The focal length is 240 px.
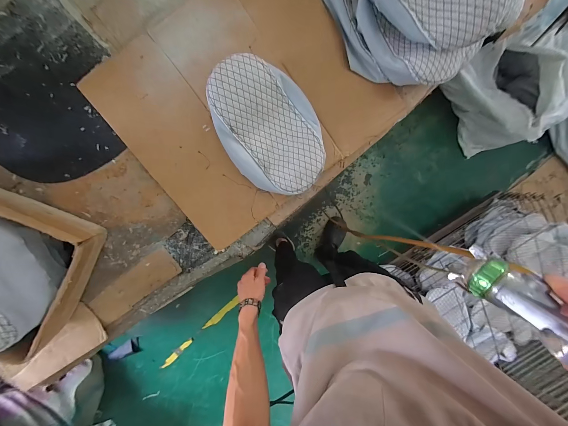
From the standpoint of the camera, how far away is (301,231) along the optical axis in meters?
1.399

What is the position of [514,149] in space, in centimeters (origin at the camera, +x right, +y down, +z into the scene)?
(140.3, -38.7, 146.2)

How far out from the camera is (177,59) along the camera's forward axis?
21.85 inches

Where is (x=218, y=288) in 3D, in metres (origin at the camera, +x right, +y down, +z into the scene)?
(-0.394, 0.457, 1.443)

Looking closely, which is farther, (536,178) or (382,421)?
(536,178)

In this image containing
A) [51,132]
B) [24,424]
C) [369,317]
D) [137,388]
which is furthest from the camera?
[137,388]

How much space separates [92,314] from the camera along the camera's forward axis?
0.610 metres

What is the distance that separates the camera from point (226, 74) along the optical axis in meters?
0.488

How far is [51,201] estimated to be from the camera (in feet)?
1.840

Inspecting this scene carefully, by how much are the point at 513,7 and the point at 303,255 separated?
47.43 inches

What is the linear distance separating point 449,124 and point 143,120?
1576mm

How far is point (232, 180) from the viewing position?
60.7 centimetres

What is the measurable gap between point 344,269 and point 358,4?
2.047 ft

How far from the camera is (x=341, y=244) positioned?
139.3 cm

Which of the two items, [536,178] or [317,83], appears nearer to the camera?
[317,83]

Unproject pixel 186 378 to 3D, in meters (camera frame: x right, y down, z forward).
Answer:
(-0.594, 1.009, 1.465)

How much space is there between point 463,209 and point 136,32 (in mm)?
1689

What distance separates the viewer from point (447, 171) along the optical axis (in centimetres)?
145.2

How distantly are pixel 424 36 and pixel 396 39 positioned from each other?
0.076 meters

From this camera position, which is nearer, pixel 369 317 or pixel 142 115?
pixel 369 317

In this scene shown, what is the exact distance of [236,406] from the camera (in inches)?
15.24

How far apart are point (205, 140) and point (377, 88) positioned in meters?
0.448

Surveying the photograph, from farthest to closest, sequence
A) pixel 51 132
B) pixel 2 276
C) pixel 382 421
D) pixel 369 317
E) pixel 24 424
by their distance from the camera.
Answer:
1. pixel 24 424
2. pixel 51 132
3. pixel 2 276
4. pixel 369 317
5. pixel 382 421
